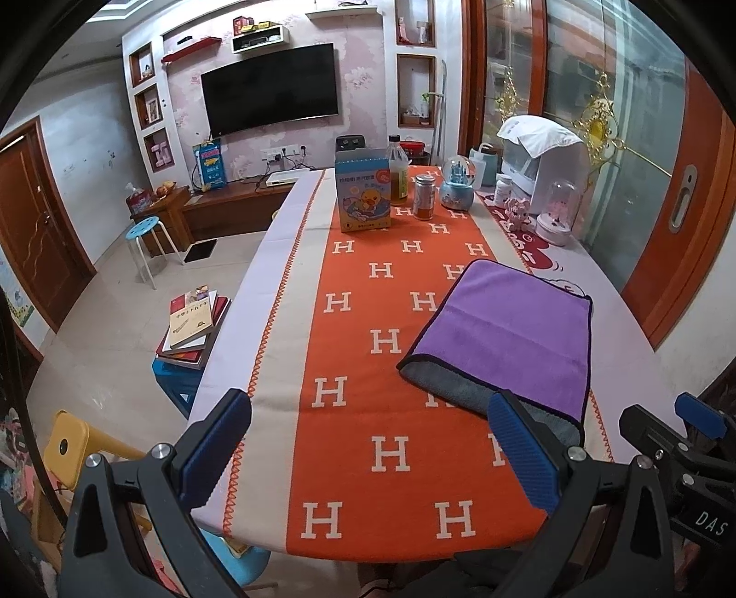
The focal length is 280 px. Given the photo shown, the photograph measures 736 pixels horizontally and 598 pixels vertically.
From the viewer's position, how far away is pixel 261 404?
0.358 m

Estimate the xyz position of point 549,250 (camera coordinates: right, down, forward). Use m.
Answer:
(0.465, -0.155, 0.604)

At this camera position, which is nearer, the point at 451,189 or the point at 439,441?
the point at 439,441

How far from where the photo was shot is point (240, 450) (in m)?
0.310

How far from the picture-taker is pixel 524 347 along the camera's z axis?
1.315 ft

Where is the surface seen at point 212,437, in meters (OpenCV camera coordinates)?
(-0.050, 0.041, 0.076)

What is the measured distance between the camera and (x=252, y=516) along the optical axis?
250 mm

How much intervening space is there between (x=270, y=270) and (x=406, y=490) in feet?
1.577

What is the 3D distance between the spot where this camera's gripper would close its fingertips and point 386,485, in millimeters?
225

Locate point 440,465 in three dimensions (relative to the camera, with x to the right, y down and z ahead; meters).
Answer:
(0.088, 0.184, 0.294)

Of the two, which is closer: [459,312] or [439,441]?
[439,441]

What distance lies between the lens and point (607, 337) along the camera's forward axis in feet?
1.325

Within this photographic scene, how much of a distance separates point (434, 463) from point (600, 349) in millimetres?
381

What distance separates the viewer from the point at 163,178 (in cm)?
194.2

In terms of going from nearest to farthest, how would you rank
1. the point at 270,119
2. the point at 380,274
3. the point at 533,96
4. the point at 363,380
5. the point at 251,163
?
1. the point at 363,380
2. the point at 380,274
3. the point at 533,96
4. the point at 270,119
5. the point at 251,163

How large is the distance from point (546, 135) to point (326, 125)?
1891mm

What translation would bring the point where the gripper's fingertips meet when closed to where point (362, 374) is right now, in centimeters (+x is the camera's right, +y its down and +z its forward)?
(-0.6, 5.3, 26.1)

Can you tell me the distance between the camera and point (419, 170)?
98.2 cm

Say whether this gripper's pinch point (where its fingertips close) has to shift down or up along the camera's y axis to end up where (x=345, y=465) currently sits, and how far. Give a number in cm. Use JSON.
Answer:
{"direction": "down", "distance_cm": 14.8}

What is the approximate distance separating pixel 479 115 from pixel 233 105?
1.848m

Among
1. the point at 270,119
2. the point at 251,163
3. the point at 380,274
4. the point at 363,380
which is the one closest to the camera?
the point at 363,380

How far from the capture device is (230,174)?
2145mm

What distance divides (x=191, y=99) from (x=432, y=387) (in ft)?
9.035

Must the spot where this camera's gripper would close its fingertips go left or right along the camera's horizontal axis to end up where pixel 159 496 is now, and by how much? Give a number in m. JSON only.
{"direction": "left", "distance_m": 0.052}

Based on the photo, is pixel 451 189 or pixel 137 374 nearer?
pixel 451 189

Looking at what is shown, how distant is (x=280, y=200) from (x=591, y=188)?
1.978 metres

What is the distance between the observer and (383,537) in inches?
9.34
